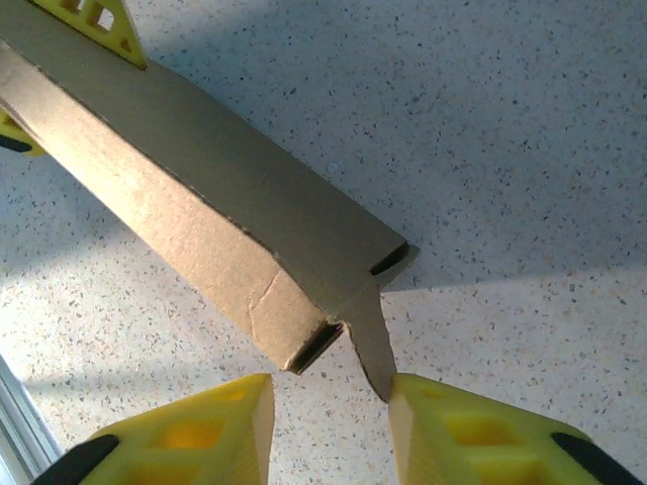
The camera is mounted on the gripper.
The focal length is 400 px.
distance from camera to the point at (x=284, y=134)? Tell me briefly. 278 mm from the camera.
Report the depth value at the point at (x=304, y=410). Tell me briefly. Close to 257 mm.
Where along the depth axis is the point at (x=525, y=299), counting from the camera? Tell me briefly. 241 mm, roughly.
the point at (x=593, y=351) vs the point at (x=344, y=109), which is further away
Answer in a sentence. The point at (x=344, y=109) is farther.
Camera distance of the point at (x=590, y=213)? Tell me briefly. Around 238 mm.
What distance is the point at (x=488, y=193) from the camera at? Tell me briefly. Depth: 250 mm.
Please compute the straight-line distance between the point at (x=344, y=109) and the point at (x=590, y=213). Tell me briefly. 170 mm or so.
